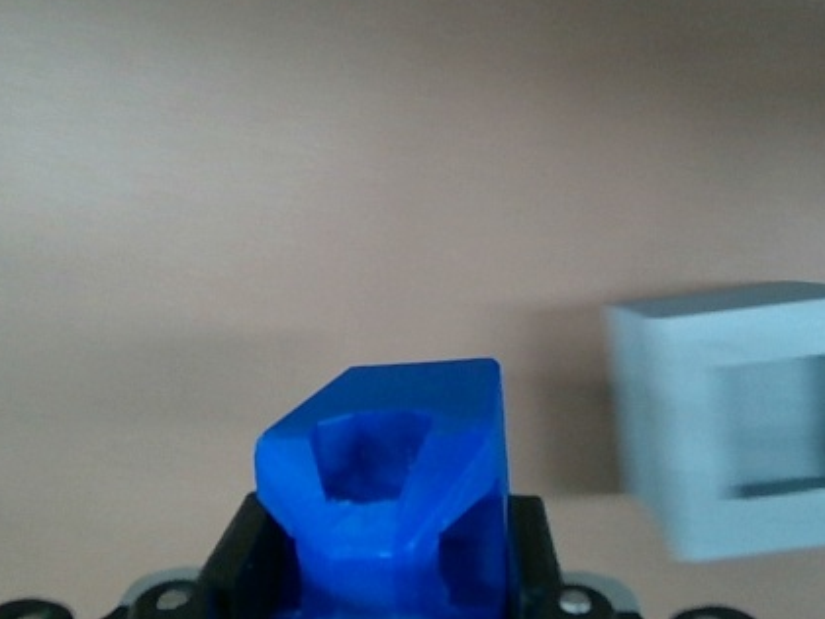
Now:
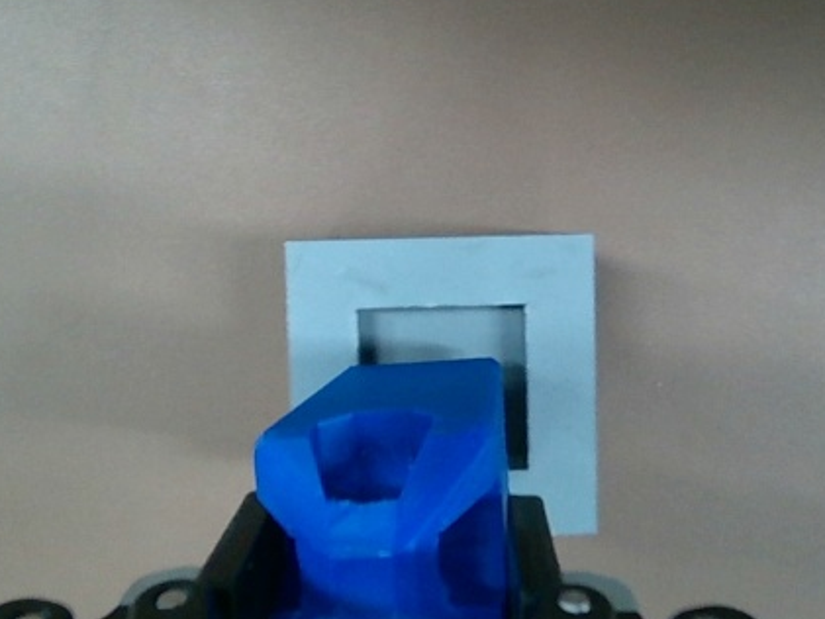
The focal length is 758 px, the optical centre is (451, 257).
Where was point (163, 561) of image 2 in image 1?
hidden
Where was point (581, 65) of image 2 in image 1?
[808, 141]
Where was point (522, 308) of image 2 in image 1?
out of view
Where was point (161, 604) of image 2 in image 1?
on the gripper
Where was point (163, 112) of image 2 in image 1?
[467, 214]
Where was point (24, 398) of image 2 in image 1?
hidden
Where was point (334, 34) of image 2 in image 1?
[602, 135]
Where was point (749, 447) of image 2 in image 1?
out of view
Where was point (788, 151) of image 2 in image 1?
out of view
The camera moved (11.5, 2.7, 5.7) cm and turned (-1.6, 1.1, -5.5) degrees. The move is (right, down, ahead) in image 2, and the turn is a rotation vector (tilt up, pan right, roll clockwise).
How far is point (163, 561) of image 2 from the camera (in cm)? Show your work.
In image 1: hidden, so can't triangulate
Depth by eye ≈ 30.0 cm
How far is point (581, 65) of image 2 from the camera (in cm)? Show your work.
In image 1: (808, 141)
Lens distortion: small
Without the rotation = (808, 141) rotated by (1.6, -1.1, 5.5) degrees = (802, 154)
Parallax in x = 802 - 581 = 221 px
Pixels from centre = 802 - 451 = 351 px
Depth = (focal length · move right - pixels from centre · move ahead) / parallax = (758 · 11.5 - 351 · 5.7) / 221 = (8717 - 2000.7) / 221 = 6716.3 / 221 = 30.4 cm
